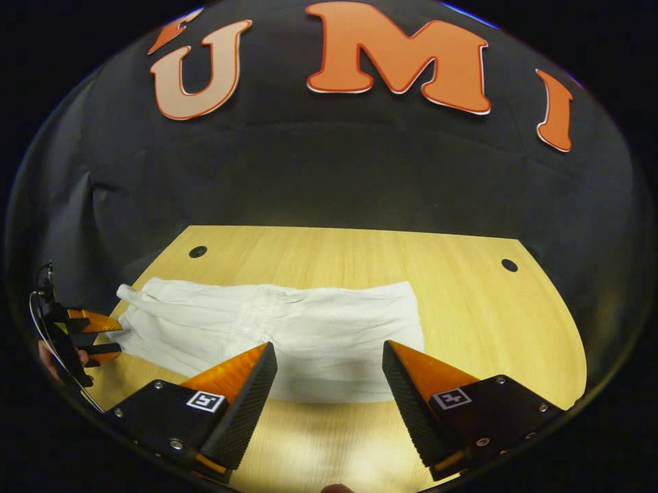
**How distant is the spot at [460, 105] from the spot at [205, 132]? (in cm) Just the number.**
53.1

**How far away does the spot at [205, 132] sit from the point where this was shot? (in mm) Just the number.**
376

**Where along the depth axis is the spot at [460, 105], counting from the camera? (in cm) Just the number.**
27.0

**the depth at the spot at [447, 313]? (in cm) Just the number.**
32.1

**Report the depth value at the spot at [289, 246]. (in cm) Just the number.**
50.2

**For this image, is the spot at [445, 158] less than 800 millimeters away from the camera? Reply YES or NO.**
YES.

